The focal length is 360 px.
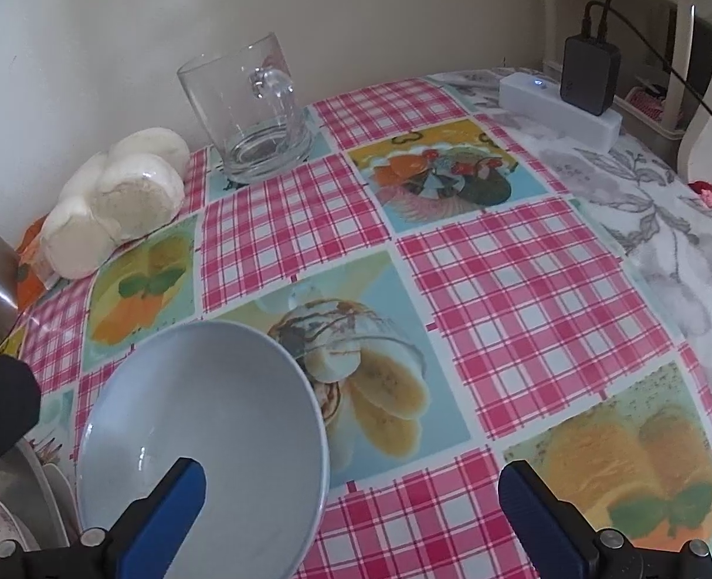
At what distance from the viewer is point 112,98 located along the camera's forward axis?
31.4 centimetres

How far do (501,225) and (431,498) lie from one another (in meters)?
0.160

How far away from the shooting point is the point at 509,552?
10.6cm

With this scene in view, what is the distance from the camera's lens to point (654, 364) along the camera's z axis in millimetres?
137

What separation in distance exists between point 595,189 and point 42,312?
0.515 metres

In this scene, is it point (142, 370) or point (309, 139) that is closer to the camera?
point (142, 370)

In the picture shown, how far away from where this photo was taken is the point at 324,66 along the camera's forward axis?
0.375 m

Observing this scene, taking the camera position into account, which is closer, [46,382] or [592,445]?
[592,445]

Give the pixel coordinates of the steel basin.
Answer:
(41, 488)

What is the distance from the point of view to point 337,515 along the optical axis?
0.130 metres

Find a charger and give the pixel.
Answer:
(590,74)

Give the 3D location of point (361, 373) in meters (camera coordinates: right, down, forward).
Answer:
(0.003, 0.039, 0.167)

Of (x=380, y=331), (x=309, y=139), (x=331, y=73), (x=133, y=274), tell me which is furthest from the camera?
(x=331, y=73)

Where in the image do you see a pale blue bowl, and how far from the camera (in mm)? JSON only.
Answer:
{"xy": [202, 447], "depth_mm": 135}

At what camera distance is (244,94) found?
22.8 centimetres

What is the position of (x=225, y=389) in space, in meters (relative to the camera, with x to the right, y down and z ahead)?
(-0.054, 0.040, 0.138)

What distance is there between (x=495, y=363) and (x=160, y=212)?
27.7 cm

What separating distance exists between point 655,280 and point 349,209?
8.02 inches

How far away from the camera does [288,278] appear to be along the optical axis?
0.211 metres

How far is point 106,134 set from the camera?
343 mm
